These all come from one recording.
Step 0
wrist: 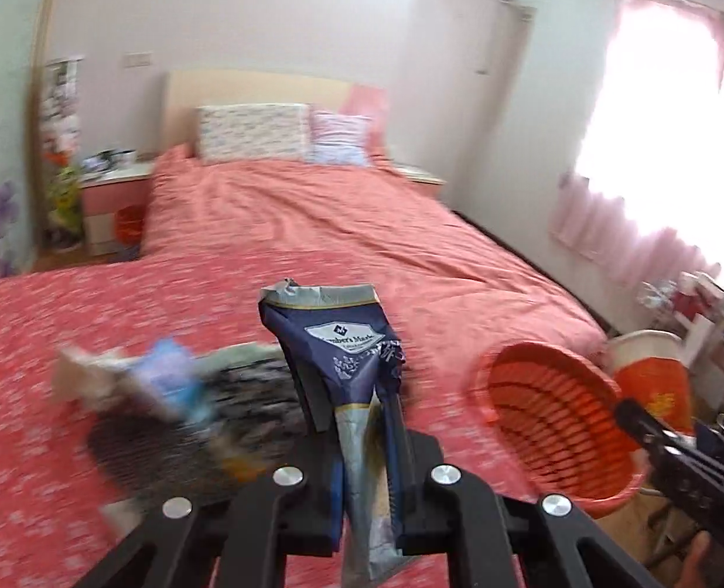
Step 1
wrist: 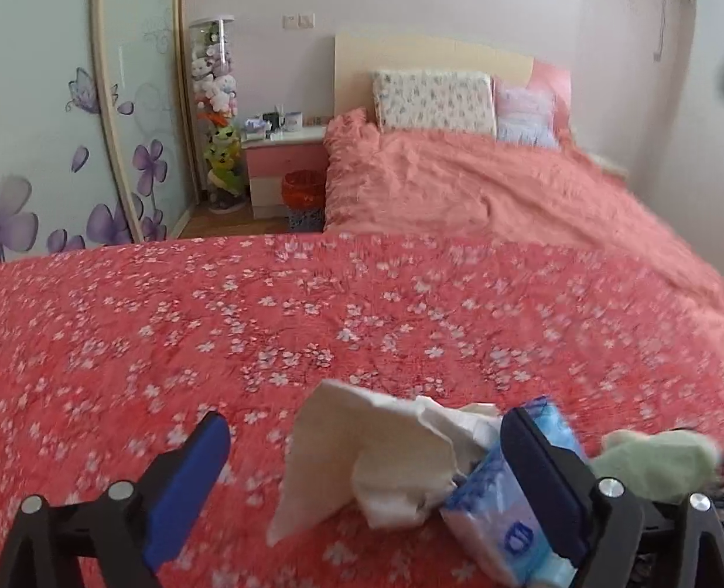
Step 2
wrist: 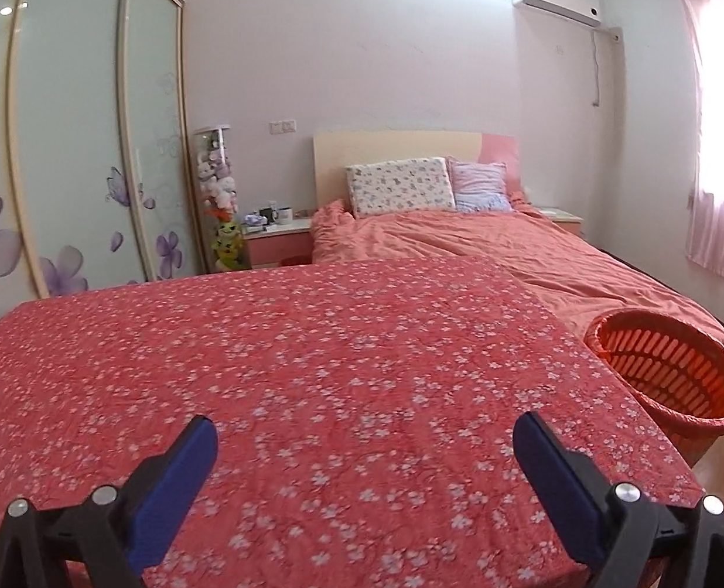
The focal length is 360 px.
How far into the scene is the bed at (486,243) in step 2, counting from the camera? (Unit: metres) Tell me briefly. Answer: Looks like 1.69 meters.
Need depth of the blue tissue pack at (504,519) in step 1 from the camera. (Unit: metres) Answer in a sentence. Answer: That's 0.11 meters.
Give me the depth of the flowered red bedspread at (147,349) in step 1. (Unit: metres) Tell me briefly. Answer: 0.22 meters from the camera.
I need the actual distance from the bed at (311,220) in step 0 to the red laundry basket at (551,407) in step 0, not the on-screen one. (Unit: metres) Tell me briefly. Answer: roughly 1.12 meters
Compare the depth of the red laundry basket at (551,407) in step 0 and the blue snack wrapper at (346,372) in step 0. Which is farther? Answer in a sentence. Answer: The more distant is the red laundry basket.
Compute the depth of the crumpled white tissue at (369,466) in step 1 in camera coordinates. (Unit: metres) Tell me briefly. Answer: Roughly 0.12 meters from the viewpoint.
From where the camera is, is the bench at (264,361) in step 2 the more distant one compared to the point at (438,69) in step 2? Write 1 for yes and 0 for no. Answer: 0
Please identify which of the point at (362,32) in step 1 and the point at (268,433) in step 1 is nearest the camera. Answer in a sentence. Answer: The point at (268,433) in step 1 is closer.
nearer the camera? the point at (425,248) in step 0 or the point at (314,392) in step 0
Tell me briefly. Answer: the point at (314,392) in step 0
